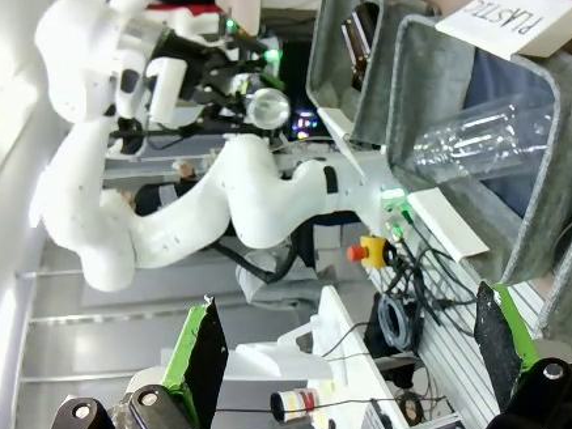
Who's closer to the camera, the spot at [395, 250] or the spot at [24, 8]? spot at [395, 250]
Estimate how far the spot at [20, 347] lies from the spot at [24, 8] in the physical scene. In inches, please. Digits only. 118.5
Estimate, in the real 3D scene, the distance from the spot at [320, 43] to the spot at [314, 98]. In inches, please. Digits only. 4.7
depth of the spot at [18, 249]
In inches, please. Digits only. 137.9
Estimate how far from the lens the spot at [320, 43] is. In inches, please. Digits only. 34.3
